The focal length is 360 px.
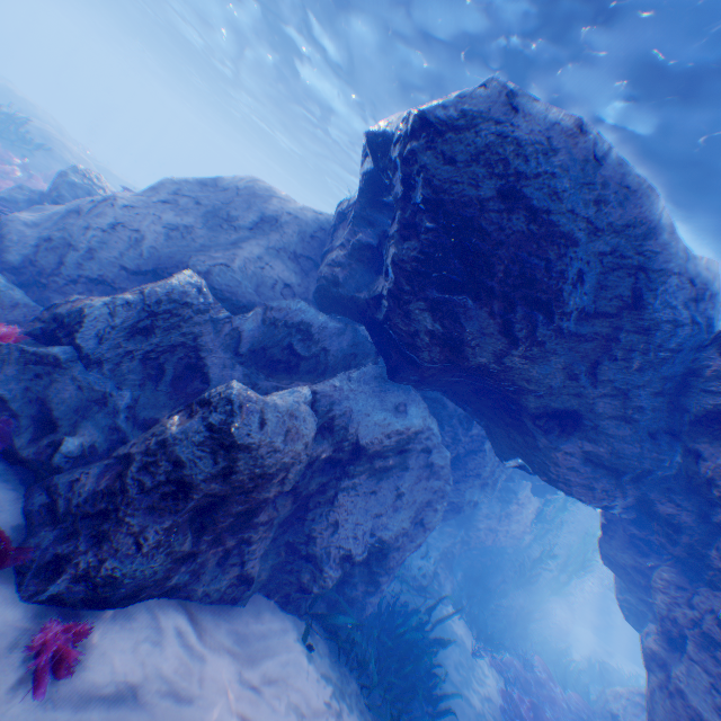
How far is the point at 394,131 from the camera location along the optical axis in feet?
17.5

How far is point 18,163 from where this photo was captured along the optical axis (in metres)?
13.4

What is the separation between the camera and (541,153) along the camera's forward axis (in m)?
4.05

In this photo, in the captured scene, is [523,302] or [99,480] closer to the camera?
[99,480]

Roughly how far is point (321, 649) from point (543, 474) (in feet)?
14.3

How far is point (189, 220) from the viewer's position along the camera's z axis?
7016 mm

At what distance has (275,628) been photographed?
4945mm

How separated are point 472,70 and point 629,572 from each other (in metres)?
13.1

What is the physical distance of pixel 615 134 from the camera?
9.17m

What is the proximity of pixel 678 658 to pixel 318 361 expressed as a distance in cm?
669

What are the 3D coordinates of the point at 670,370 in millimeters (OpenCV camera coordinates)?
(4200, 130, 4879)

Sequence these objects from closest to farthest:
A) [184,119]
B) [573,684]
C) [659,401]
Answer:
[659,401] → [573,684] → [184,119]

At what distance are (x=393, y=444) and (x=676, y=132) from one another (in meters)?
9.49

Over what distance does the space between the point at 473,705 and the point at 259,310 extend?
9.22 m

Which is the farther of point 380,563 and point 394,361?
point 380,563

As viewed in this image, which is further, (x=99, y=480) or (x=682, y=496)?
(x=682, y=496)

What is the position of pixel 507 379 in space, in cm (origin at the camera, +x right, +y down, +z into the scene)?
(207, 26, 508)

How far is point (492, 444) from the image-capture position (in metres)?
6.51

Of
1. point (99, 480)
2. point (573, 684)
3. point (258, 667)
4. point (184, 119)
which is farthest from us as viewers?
point (184, 119)

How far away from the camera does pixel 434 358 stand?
5328mm

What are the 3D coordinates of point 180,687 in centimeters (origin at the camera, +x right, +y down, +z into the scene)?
(-162, 294, 324)

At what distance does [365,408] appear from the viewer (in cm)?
565

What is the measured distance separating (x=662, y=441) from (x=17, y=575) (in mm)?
7597
